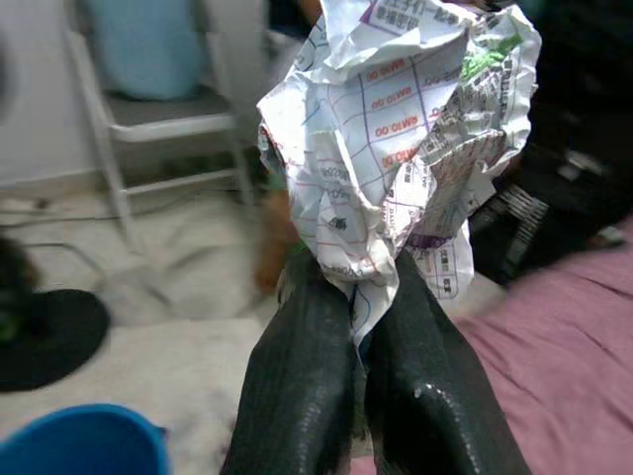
How far does the camera sit from the surface at x=294, y=149? A rough figure will do.

7 centimetres

I want to know how far the surface at x=422, y=46 is from the camera. A rough figure will do.

6 centimetres

I want to know how far the surface at x=197, y=431 is from the camera. A rough figure will do.

84 centimetres

